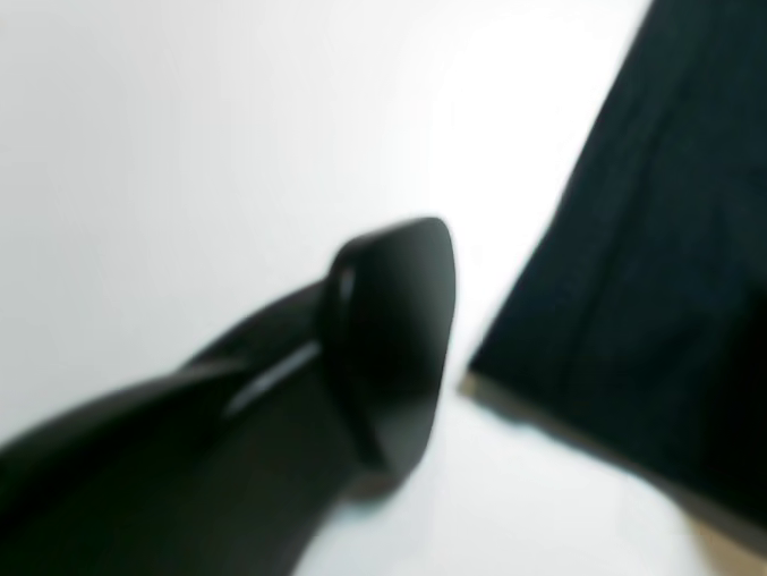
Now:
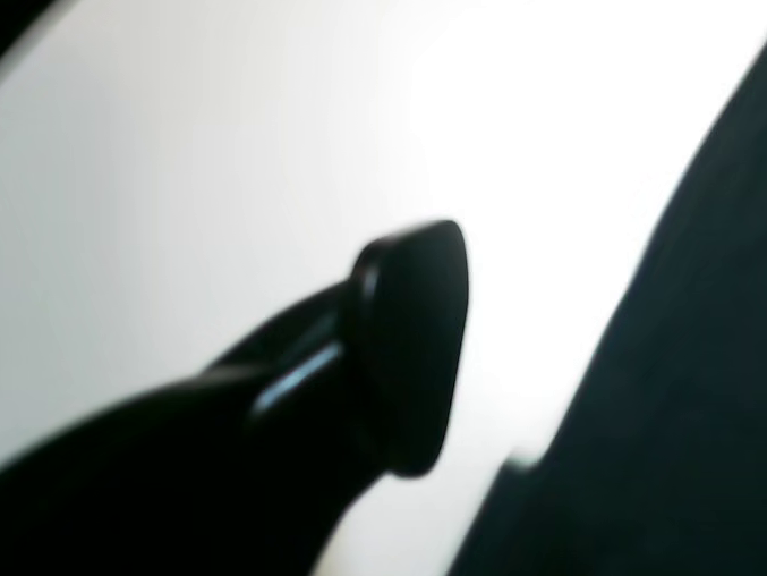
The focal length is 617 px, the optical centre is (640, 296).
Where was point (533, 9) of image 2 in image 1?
out of view
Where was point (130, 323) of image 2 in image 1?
out of view
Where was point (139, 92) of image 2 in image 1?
out of view
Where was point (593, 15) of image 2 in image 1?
out of view
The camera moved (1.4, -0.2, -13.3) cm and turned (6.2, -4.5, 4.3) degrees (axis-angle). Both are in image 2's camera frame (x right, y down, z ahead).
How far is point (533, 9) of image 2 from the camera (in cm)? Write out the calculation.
Match in image 1: out of view, so can't triangulate
Depth by eye ≈ 31.3 cm
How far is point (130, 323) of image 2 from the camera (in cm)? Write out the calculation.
Match in image 1: out of view, so can't triangulate
Depth by eye ≈ 24.4 cm
